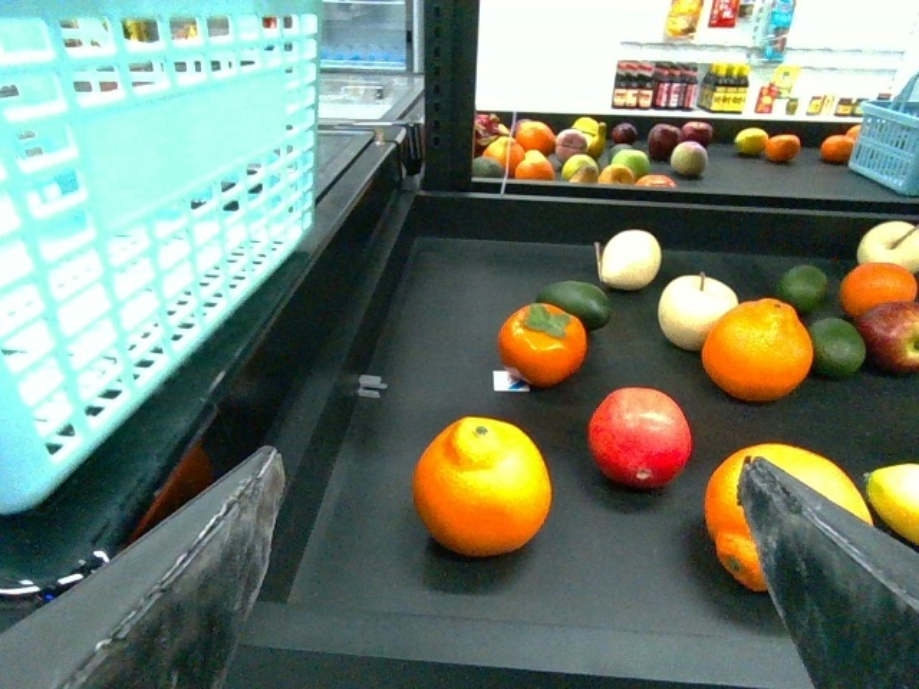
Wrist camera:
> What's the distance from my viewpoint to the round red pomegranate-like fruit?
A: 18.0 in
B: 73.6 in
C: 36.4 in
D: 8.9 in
A
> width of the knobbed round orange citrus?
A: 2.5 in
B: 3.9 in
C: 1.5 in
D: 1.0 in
B
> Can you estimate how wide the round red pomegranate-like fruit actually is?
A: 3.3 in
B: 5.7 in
A
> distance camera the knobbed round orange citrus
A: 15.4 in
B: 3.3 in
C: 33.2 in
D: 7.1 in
A
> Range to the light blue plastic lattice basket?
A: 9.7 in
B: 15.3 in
A
